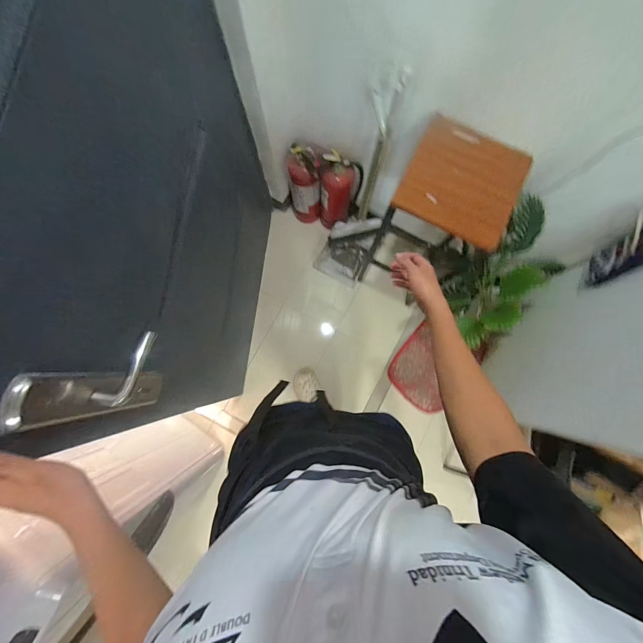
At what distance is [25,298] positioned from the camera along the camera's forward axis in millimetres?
393

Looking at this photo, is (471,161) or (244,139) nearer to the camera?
(471,161)

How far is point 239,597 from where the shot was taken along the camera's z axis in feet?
0.641

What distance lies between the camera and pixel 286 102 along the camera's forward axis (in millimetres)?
1010

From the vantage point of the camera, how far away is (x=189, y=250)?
0.754 meters

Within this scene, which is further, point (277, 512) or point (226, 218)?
point (226, 218)

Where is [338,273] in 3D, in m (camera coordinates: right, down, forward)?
(0.086, -0.247, 1.550)

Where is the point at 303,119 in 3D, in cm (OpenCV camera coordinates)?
(-6.2, -71.1, 106.8)

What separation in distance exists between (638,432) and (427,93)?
1.188 m

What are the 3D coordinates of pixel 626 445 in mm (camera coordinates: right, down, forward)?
(937, 381, 934)

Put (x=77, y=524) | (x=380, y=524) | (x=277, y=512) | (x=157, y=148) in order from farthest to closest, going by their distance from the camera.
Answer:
(x=157, y=148) > (x=77, y=524) > (x=277, y=512) > (x=380, y=524)

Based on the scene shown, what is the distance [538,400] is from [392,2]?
4.374ft

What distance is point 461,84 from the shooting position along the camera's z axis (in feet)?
2.742

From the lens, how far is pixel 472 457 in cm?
40.0

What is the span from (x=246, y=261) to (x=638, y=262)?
1.268 metres

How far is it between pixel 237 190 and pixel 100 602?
1.037 m

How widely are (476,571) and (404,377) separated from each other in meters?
1.249

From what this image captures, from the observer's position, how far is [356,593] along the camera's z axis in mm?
187

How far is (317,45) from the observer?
0.861 meters

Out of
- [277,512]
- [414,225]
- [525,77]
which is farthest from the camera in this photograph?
[414,225]

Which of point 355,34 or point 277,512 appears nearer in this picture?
point 277,512

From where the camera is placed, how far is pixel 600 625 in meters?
0.175

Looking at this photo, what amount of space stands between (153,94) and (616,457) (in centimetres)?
130.4
